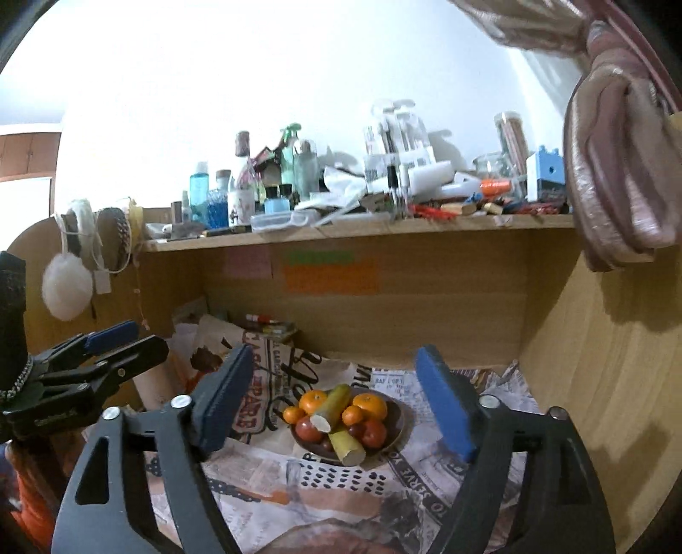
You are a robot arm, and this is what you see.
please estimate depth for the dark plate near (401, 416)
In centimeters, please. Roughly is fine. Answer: Looking through the camera, the dark plate near (401, 416) is about 40 cm away.
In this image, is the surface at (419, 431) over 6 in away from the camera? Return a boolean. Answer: true
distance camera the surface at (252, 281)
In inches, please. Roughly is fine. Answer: The camera is separated from the surface at (252, 281) by 24 in.
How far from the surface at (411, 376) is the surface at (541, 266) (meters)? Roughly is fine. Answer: A string stretched from the surface at (541, 266) to the surface at (411, 376) would measure 0.34 m.
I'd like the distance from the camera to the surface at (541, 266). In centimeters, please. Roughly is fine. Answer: In this image, the depth of the surface at (541, 266) is roughly 35 cm.
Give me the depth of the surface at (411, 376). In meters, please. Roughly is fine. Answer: The camera sees the surface at (411, 376) at a depth of 0.52 m.
